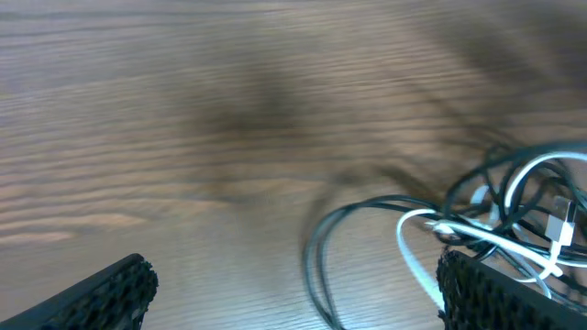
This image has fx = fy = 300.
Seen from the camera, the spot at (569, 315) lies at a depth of 6.0 centimetres.
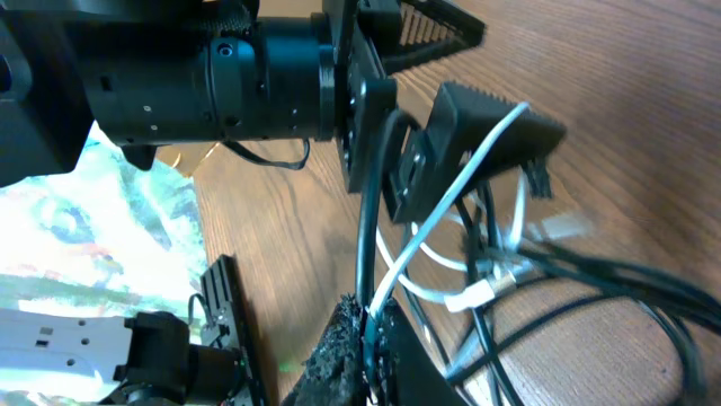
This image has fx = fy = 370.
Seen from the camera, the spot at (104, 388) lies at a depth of 31.7 centimetres.
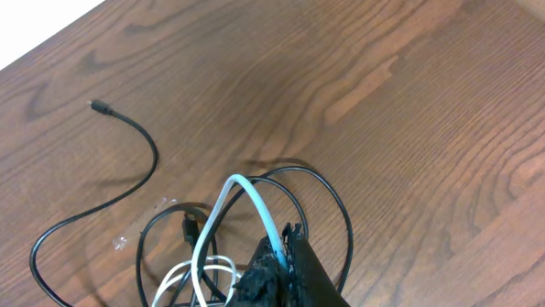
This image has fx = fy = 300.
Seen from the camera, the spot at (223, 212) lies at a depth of 32.5 centimetres.
